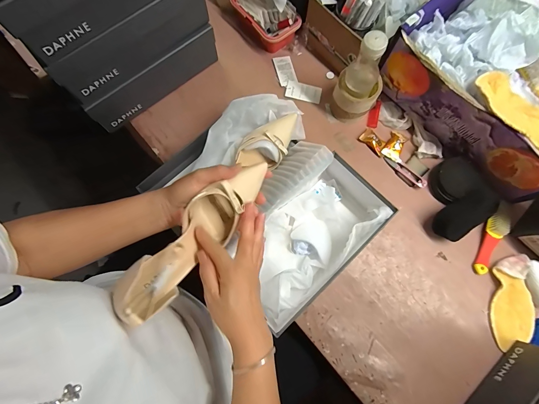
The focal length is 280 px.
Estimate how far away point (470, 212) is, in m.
0.518
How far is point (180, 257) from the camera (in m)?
0.316
